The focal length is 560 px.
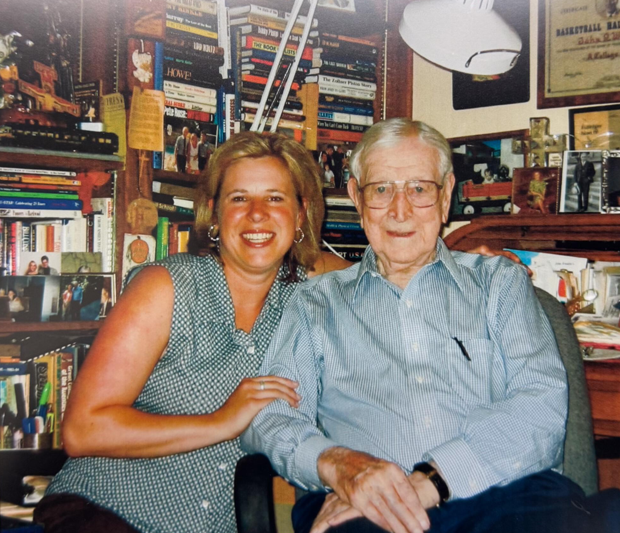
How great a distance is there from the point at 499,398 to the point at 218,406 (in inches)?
27.0

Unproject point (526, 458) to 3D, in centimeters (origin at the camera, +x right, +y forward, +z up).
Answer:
(45, 118, -40)

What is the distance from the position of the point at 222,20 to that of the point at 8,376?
159 centimetres

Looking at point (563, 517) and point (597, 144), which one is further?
point (597, 144)

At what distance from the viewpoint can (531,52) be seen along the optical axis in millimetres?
2303

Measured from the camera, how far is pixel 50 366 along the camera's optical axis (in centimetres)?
202

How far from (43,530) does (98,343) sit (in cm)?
50

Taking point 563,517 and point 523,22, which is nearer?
point 563,517

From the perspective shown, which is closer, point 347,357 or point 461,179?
point 347,357

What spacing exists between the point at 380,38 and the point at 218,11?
29.9 inches

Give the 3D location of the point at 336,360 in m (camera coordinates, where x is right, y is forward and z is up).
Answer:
(0.07, 1.43, -0.24)

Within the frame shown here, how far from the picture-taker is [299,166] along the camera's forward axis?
164cm

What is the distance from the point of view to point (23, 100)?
1916mm

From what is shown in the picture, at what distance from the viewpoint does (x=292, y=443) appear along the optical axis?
1.27 metres

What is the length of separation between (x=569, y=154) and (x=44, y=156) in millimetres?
1855

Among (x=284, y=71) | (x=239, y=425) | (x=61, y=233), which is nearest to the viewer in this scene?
(x=239, y=425)

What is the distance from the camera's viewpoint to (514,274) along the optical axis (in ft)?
4.61

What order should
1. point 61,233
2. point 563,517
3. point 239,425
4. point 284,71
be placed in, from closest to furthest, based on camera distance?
point 563,517, point 239,425, point 61,233, point 284,71

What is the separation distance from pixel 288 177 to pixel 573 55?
1374 millimetres

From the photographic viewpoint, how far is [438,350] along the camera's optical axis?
1.38 m

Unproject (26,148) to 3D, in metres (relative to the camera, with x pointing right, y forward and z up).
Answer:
(-0.99, 1.97, 0.41)

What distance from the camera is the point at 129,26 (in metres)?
2.12

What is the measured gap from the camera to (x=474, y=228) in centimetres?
204
